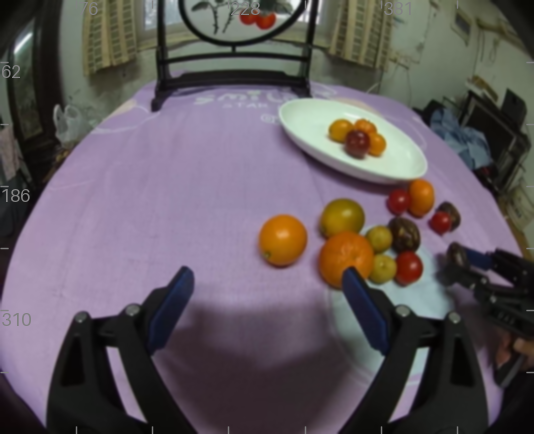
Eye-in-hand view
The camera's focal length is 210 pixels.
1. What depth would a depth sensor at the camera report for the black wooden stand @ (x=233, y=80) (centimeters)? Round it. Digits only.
40
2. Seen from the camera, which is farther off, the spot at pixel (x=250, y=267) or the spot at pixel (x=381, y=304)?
spot at pixel (x=250, y=267)
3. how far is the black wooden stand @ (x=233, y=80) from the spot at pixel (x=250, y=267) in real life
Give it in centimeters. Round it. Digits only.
44
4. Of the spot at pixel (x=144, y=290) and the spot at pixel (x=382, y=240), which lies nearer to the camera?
spot at pixel (x=144, y=290)
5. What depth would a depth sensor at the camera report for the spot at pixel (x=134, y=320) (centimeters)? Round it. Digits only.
6
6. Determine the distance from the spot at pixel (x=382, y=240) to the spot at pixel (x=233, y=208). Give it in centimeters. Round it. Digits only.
14
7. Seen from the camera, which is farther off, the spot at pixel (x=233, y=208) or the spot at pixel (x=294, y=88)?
spot at pixel (x=294, y=88)
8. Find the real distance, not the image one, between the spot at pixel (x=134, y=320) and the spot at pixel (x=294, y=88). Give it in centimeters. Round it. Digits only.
54
